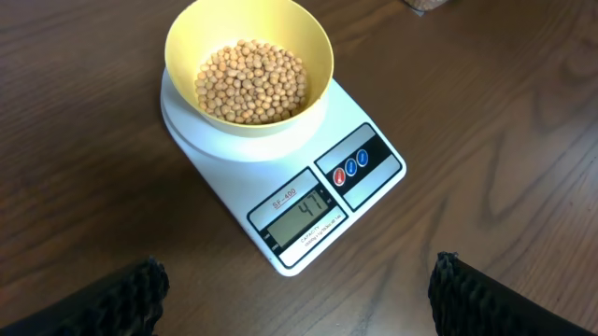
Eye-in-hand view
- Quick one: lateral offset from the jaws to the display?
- right 0.008 m
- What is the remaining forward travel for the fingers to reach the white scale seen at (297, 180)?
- 0.156 m
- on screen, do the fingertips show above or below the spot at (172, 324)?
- above
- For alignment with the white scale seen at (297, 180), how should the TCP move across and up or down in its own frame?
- left 0.003 m, down 0.050 m
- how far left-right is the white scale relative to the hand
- left 0.003 m
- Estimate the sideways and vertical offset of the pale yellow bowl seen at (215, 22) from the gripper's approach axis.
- left 0.069 m, up 0.071 m
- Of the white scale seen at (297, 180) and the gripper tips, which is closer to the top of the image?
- the white scale seen at (297, 180)
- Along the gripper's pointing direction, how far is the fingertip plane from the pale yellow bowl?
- 0.199 m
